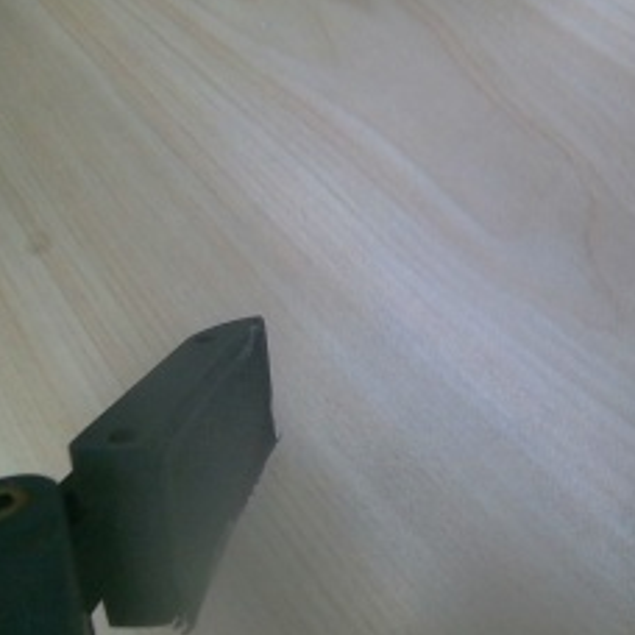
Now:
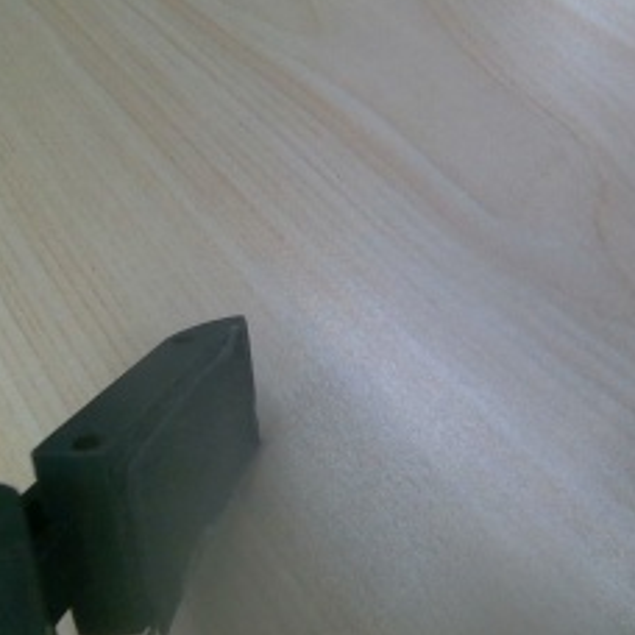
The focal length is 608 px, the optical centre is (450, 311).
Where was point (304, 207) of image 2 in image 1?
[328, 233]
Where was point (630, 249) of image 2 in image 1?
[616, 264]
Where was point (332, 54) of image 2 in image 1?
[349, 85]
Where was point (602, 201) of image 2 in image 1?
[592, 220]
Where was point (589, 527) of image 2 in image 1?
[572, 511]
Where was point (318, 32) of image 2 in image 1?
[336, 63]
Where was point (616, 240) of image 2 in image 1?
[604, 256]
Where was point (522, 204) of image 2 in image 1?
[519, 224]
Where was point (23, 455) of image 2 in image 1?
hidden
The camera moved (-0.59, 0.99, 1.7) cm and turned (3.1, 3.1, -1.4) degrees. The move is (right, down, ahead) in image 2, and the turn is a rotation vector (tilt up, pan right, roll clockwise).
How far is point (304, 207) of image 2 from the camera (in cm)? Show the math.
Same point in image 1: (328, 233)
Lens distortion: small
Corrected for the turn = (328, 233) rotated by (-3.1, -3.1, 1.4) degrees = (296, 262)
Parallax in y = 262 - 207 = 55 px
Pixels from centre = 262 - 311 = -49 px
Depth = (focal length * move down - pixels from centre * move ahead) / parallax = (608 * 0.99 - (-49) * 1.7) / 55 = (601.92 - (-83.3)) / 55 = 685.22 / 55 = 12.5 cm
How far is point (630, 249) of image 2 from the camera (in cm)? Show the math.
Same point in image 1: (616, 264)
Lens distortion: small
Corrected for the turn = (616, 264) rotated by (-3.1, -3.1, 1.4) degrees = (581, 301)
Parallax in y = 301 - 249 = 52 px
Pixels from centre = 301 - 311 = -10 px
Depth = (focal length * move down - pixels from centre * move ahead) / parallax = (608 * 0.99 - (-10) * 1.7) / 52 = (601.92 - (-17)) / 52 = 618.92 / 52 = 11.9 cm
